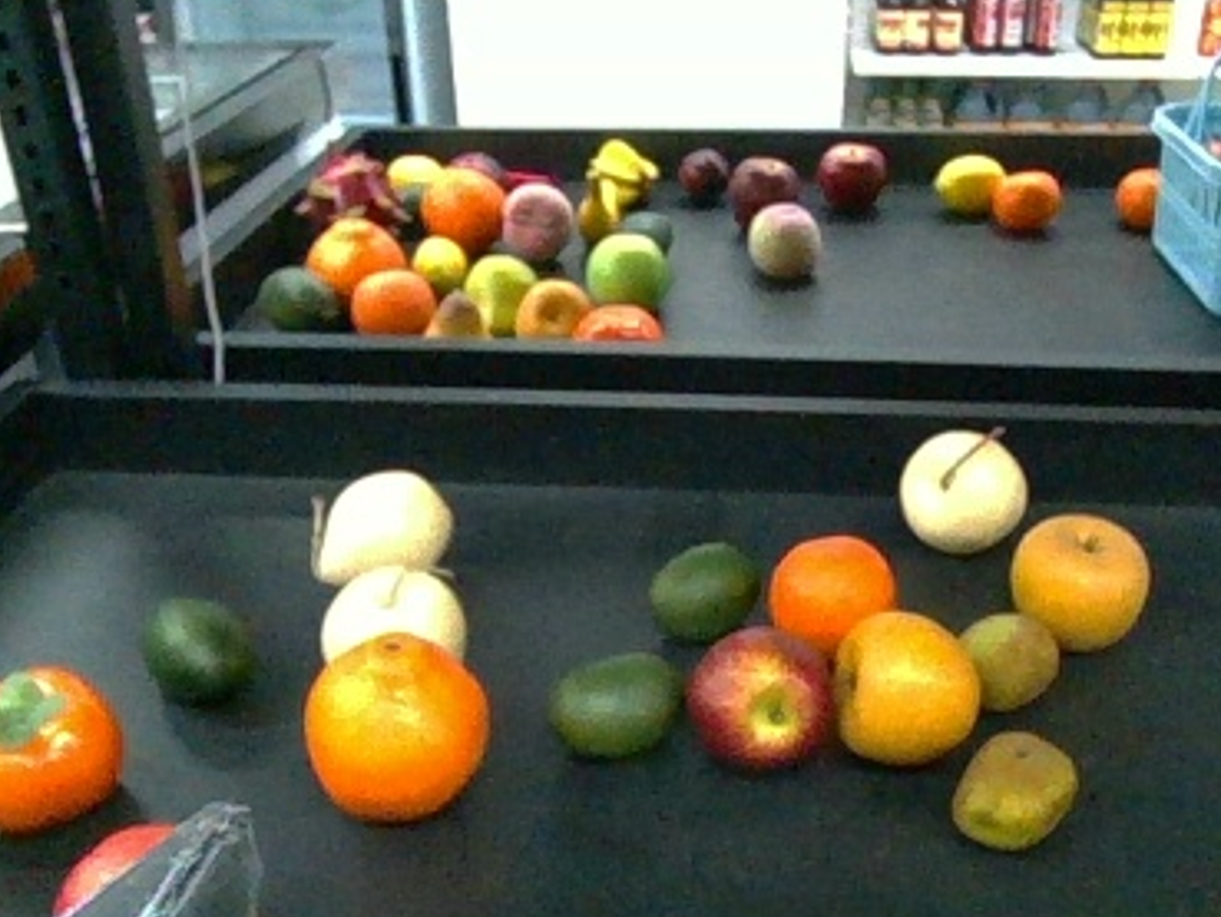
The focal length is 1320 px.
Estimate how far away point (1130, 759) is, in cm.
75.8
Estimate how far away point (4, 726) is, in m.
0.675
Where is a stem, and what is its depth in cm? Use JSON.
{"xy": [977, 458], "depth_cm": 92.1}
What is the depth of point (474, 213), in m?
1.414
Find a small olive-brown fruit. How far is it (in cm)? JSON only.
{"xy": [1010, 660], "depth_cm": 76.2}
